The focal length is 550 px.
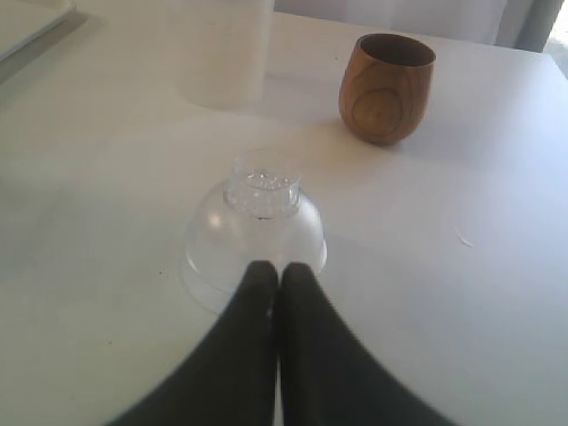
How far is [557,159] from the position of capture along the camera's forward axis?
0.504 metres

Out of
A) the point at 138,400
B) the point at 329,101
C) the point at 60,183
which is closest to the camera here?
the point at 138,400

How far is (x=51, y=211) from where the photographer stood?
0.367m

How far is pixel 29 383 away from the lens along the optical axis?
0.272 m

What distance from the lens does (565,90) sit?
2.063 ft

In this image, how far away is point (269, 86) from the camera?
55.1 cm

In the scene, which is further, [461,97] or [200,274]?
[461,97]

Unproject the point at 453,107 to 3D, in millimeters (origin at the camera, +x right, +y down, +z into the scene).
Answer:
(172, -107, 562)

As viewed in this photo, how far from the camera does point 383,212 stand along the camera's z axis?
410 mm

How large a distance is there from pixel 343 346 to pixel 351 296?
10.19 inches

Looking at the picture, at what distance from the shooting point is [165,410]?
68 mm

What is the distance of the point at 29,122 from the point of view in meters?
0.447

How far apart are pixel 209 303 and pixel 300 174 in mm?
151

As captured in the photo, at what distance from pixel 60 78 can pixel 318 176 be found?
0.872 ft

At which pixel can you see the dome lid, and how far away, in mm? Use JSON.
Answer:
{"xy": [256, 240], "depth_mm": 331}

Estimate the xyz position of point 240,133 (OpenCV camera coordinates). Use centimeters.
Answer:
(-3.7, -6.8, 47.3)

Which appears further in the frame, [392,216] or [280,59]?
[280,59]

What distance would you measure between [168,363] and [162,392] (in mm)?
228
